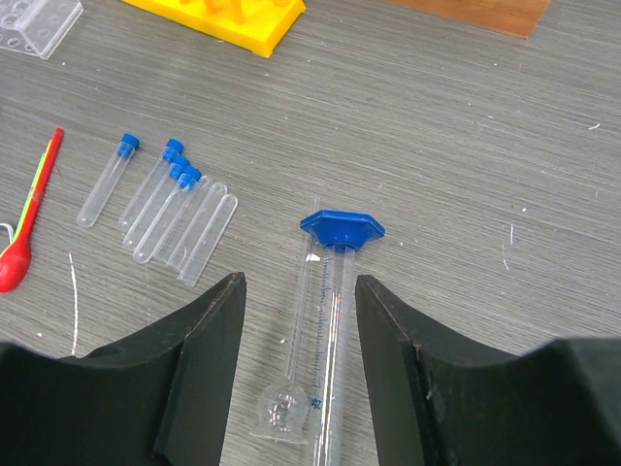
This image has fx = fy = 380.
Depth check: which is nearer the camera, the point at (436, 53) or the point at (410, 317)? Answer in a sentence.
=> Pretty sure it's the point at (410, 317).
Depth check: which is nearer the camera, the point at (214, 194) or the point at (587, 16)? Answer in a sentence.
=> Pretty sure it's the point at (214, 194).
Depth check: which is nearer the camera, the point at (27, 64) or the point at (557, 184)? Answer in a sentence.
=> Pretty sure it's the point at (557, 184).
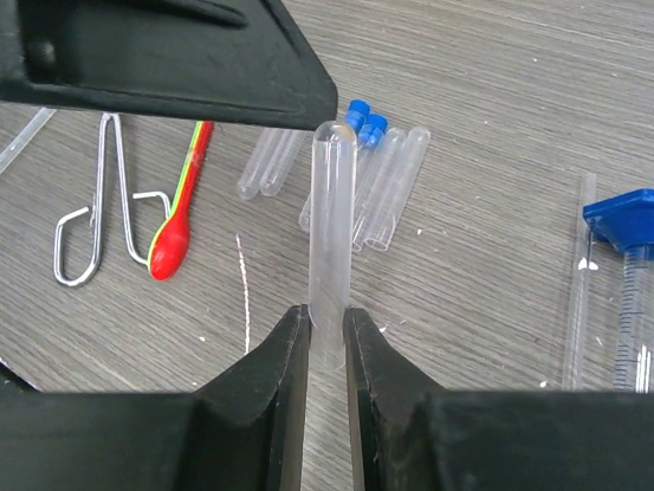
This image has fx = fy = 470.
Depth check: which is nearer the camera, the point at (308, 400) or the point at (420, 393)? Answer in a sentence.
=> Pretty sure it's the point at (420, 393).
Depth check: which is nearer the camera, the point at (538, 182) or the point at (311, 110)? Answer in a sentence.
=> Pretty sure it's the point at (311, 110).
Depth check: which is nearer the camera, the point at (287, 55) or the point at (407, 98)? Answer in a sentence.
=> Pretty sure it's the point at (287, 55).
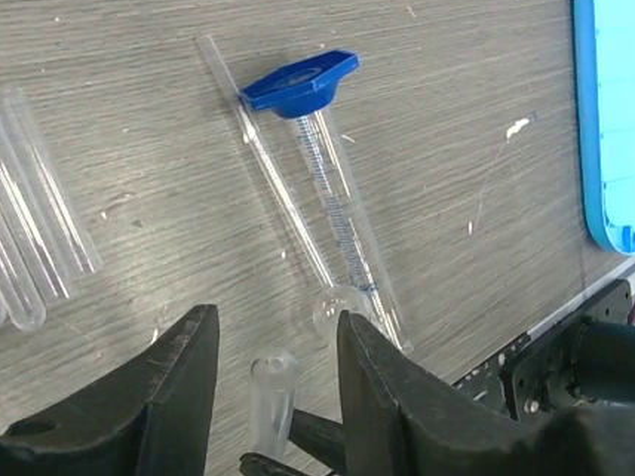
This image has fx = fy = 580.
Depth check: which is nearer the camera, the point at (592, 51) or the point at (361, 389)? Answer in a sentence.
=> Pretty sure it's the point at (361, 389).
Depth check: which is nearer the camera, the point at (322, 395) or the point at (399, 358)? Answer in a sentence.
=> Pretty sure it's the point at (399, 358).
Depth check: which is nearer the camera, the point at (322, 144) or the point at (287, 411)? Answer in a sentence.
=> Pretty sure it's the point at (287, 411).
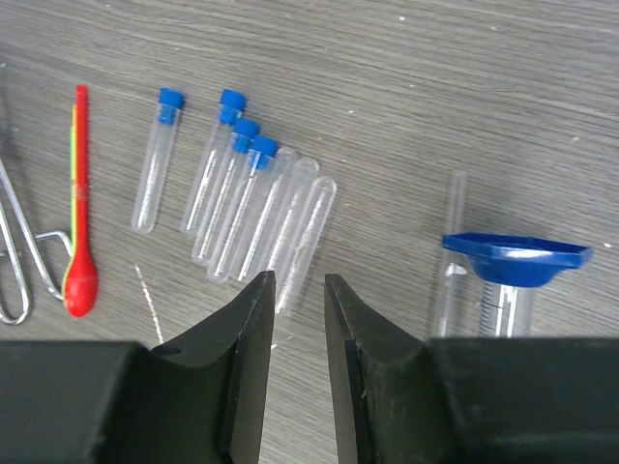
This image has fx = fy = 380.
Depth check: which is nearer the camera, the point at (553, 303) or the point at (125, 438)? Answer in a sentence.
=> Pretty sure it's the point at (125, 438).
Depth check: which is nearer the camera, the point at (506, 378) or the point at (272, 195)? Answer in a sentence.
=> Pretty sure it's the point at (506, 378).
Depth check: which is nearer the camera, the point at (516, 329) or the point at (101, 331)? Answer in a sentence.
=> Pretty sure it's the point at (516, 329).
